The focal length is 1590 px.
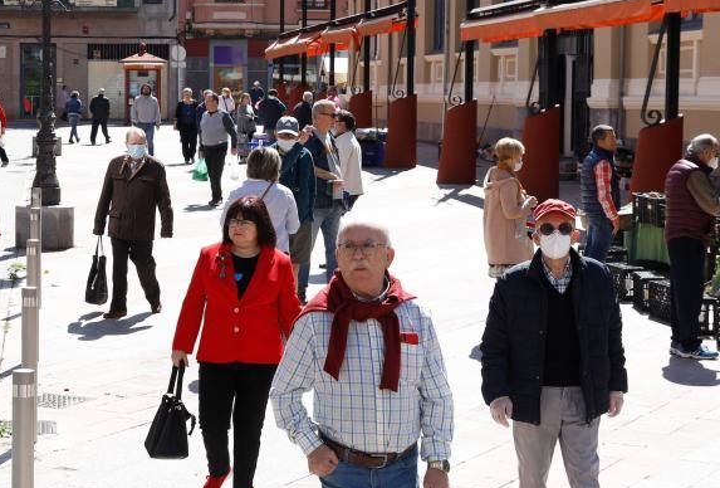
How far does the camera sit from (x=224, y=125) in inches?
989

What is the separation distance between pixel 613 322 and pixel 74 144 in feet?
132

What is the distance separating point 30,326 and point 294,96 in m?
36.2

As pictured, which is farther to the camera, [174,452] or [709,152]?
[709,152]

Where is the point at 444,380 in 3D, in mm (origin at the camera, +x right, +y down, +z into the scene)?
(298, 483, 5628)

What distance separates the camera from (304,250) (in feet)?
44.1

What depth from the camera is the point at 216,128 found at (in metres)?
24.9

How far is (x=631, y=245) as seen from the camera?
1561cm

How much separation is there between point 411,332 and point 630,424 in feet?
15.5

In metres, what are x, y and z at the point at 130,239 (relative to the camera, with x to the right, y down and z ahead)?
(-1.97, -0.04, 13.59)

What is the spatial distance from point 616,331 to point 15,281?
10.8 metres

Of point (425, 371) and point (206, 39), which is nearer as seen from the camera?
point (425, 371)

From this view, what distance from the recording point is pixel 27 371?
20.3ft

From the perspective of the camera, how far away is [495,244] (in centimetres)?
1214

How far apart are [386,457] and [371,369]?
309 mm

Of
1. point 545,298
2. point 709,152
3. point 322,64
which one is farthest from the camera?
point 322,64

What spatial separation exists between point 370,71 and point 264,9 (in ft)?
72.9

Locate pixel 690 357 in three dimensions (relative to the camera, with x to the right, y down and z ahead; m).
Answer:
(2.50, 0.86, 12.02)

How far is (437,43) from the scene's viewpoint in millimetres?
40647

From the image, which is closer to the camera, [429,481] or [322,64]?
[429,481]

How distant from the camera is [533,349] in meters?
6.63

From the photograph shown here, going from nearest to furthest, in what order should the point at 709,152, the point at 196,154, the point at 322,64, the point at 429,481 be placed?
1. the point at 429,481
2. the point at 709,152
3. the point at 196,154
4. the point at 322,64

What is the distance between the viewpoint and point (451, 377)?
11372 mm
